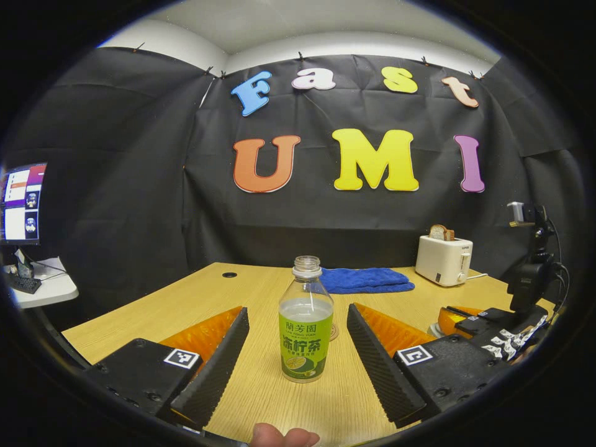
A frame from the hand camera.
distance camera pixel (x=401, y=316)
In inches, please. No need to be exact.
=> 14 inches.
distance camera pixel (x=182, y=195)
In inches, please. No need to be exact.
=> 34 inches.
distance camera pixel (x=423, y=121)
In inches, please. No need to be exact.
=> 28 inches.
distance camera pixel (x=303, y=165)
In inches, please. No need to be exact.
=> 31 inches.
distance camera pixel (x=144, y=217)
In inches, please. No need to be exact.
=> 26 inches.
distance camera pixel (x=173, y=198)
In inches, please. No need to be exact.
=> 31 inches.
